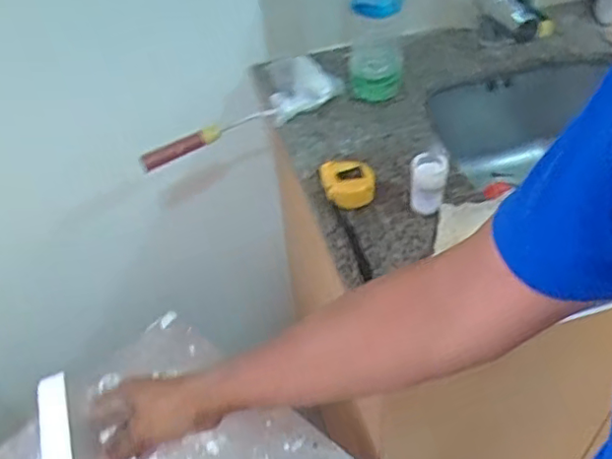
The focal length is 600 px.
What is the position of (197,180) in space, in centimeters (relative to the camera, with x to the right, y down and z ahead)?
(-20.8, -9.4, 115.1)

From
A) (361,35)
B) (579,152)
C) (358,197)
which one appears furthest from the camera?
(361,35)

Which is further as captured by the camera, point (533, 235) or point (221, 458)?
point (221, 458)

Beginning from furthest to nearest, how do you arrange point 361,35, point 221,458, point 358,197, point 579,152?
point 361,35 > point 221,458 > point 358,197 > point 579,152

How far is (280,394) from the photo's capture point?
0.51m

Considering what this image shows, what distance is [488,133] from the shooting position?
1.02 m

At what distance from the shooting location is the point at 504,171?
1067mm

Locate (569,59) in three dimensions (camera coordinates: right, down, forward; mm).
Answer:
(427, -276, 973)

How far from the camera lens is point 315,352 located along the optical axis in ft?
1.57

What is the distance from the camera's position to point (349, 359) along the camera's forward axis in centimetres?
46.0

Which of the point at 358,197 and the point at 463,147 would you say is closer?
the point at 358,197

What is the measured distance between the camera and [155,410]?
533 millimetres

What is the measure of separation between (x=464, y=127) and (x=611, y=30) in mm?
275

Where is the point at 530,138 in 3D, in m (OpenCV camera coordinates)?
(0.396, -0.161, 1.056)

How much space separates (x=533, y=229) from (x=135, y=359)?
74.3 cm

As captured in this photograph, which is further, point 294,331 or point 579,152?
point 294,331

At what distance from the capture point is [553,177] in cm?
32.6

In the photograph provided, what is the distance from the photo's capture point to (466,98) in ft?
3.18

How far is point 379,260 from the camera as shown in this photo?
67.9cm

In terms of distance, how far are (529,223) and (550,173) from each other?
29 millimetres

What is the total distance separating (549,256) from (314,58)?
2.391ft

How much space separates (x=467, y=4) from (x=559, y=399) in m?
0.69

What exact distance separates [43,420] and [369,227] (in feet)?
1.30
